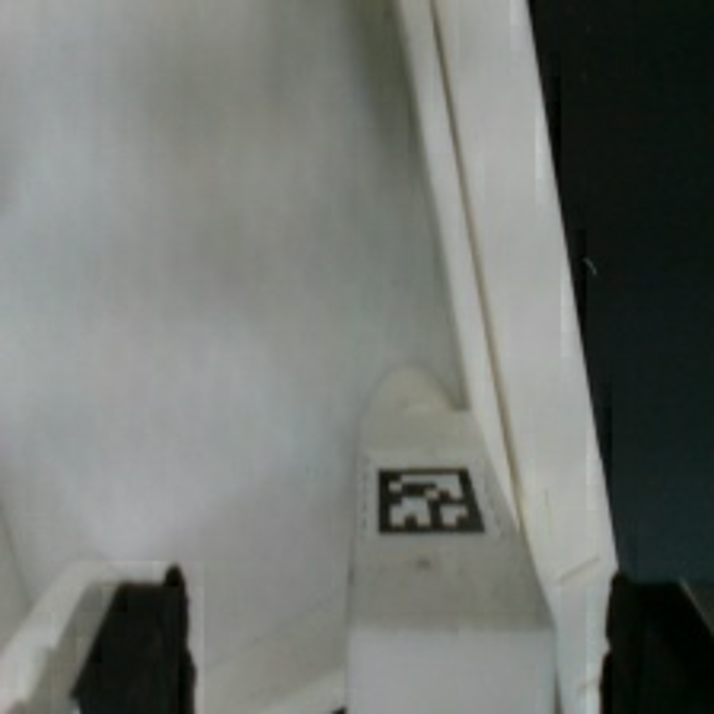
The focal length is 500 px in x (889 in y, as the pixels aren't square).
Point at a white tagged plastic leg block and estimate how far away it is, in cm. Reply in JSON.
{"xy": [451, 613], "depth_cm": 7.6}
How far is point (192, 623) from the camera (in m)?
0.173
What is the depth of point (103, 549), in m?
0.171
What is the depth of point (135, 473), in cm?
16.7
